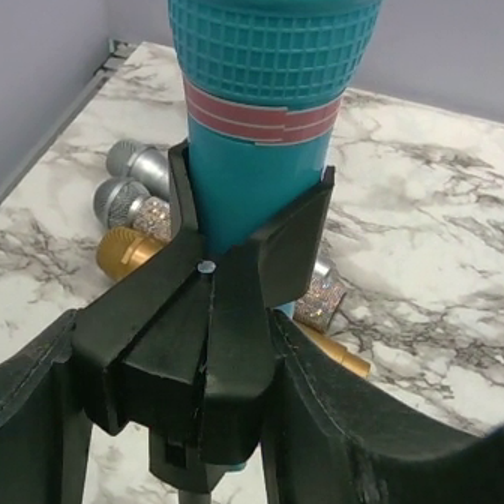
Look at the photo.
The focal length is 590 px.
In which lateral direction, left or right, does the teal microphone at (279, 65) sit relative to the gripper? Right.
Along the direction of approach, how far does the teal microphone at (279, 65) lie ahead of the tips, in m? 0.013 meters.
